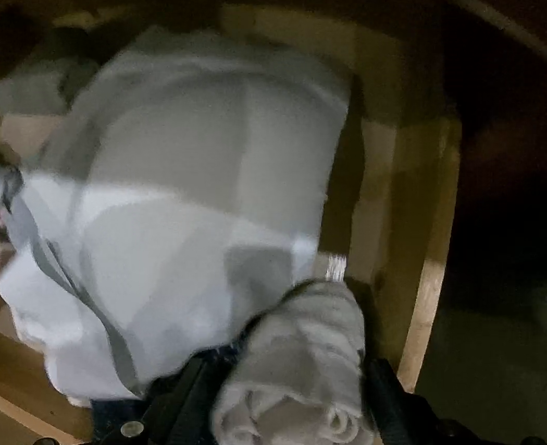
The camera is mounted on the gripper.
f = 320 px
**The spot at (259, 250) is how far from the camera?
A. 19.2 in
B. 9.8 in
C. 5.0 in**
C. 5.0 in

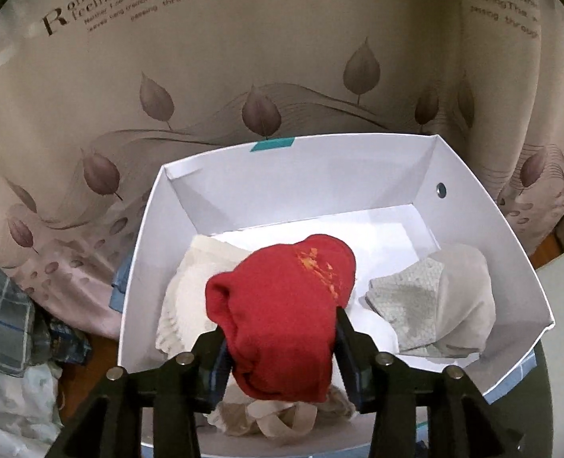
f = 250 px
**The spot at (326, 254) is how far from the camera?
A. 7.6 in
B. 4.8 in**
B. 4.8 in

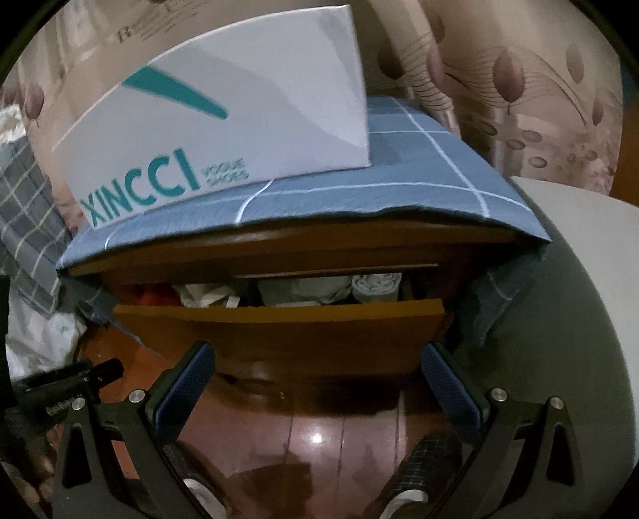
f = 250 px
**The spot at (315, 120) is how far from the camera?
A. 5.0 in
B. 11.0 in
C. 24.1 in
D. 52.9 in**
A. 5.0 in

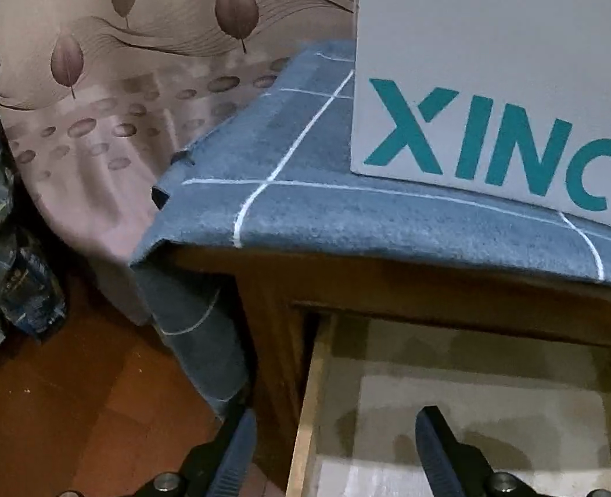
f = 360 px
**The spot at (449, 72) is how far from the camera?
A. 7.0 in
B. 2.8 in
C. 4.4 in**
C. 4.4 in

